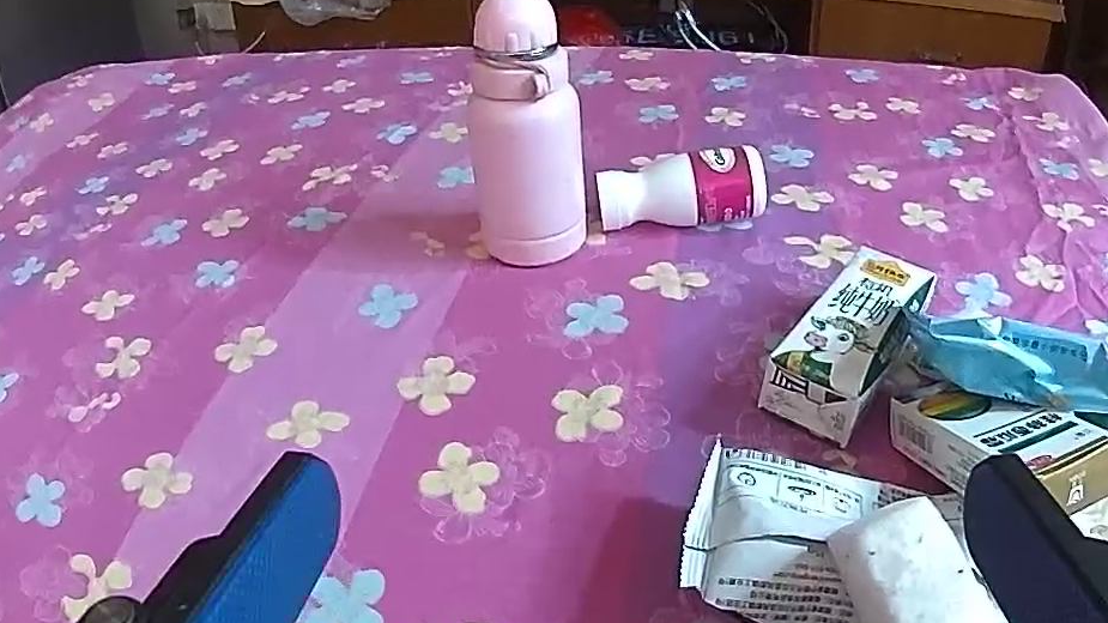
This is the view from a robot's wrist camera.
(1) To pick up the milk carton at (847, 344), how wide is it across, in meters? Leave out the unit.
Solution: 0.047
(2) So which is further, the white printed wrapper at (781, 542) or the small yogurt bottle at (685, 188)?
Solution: small yogurt bottle
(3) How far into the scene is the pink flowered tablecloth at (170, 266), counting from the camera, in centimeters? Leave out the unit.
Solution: 45.8
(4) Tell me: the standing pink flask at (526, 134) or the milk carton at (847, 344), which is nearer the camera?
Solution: milk carton
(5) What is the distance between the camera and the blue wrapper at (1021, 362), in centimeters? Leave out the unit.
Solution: 27.7
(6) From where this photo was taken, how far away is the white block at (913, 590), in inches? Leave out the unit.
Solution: 7.7
